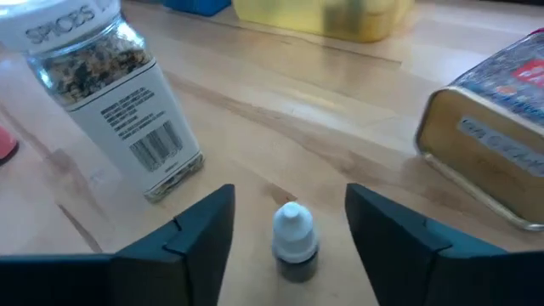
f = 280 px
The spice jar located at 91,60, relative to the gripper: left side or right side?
Left.
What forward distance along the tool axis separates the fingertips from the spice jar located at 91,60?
0.5 inches.
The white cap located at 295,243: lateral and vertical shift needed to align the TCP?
Left by 0.1 inches, down by 0.3 inches.
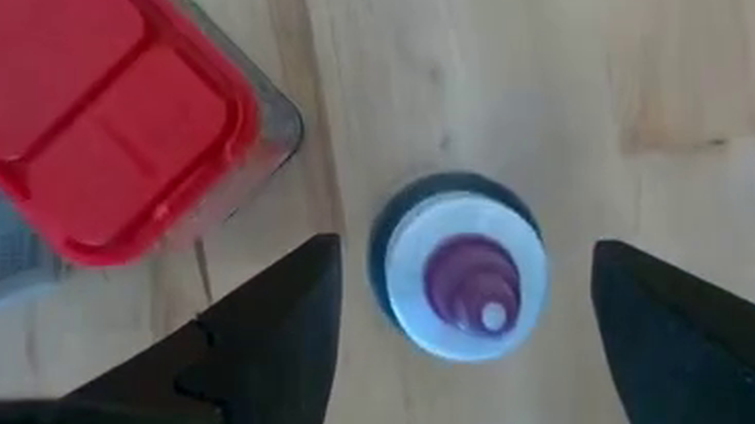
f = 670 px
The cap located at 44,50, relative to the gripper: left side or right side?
Left.
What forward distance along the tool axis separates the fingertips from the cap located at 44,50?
0.9 inches.
